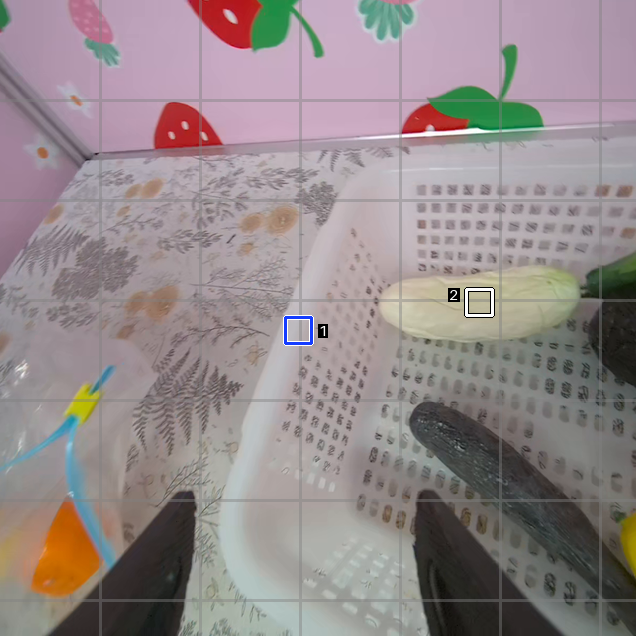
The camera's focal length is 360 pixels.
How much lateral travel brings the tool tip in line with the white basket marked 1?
left: 0.2 cm
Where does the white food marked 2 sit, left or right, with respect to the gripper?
right
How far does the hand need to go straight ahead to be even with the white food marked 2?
16.3 cm
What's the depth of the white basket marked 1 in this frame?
22.2 cm
